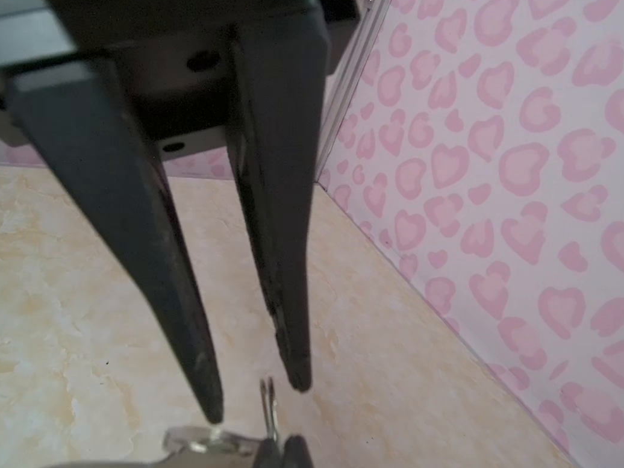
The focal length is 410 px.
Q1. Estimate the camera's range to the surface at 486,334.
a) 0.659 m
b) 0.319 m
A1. a)

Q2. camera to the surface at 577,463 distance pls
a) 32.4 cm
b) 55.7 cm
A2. b)

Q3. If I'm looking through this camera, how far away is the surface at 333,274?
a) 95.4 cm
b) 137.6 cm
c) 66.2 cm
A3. c)

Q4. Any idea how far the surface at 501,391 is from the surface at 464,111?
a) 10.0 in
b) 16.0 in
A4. b)

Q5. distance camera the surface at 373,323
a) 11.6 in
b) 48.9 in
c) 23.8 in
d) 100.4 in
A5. c)

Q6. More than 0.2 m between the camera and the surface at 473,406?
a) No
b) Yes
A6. b)

